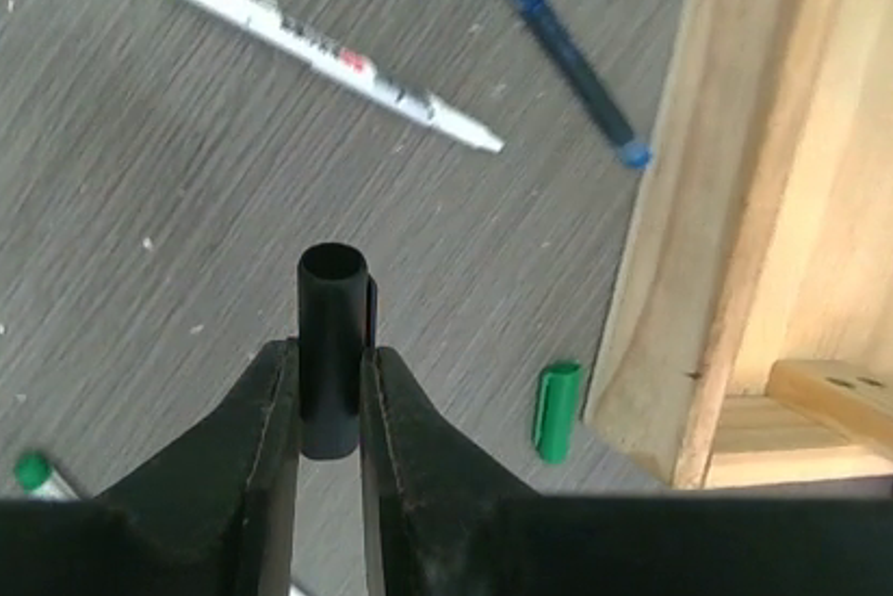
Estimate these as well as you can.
I'm curious how wide the black cap at column 328, row 295 is. Use cm. No need to be exact. Number only.
1

Please identify which of the green cap at column 553, row 410 and the black cap at column 328, row 295 is nearest the camera.
black cap

Distance, the black cap at column 328, row 295 to the green cap at column 553, row 410 (cm)? No need to be exact. Number only.
23

